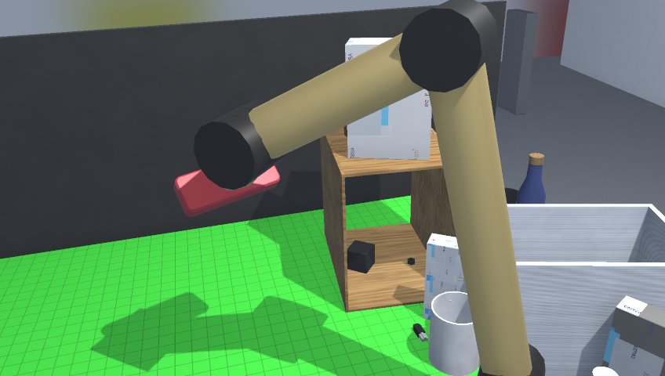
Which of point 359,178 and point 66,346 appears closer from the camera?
point 66,346

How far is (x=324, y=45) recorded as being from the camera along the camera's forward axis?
1.279 m

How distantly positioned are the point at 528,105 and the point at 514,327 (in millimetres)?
3986

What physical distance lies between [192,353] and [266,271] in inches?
10.90

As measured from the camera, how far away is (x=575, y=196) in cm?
285.6

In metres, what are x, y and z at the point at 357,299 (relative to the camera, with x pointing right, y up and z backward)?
(0.052, -0.227, -1.085)

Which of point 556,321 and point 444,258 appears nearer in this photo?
point 556,321

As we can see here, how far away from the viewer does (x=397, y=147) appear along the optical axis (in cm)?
97.4

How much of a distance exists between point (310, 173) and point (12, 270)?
739mm

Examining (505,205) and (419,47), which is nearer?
(419,47)

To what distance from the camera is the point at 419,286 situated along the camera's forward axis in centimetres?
111.8

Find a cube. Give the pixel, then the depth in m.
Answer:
[361,256], 1.153 m

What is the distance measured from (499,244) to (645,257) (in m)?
0.481

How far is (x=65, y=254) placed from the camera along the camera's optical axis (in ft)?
4.251

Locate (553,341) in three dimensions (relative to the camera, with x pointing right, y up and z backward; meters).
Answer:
(0.353, -0.246, -0.856)

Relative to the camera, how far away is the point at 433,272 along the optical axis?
98.0 centimetres

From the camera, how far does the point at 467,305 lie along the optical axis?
928mm

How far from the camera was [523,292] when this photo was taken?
0.819m
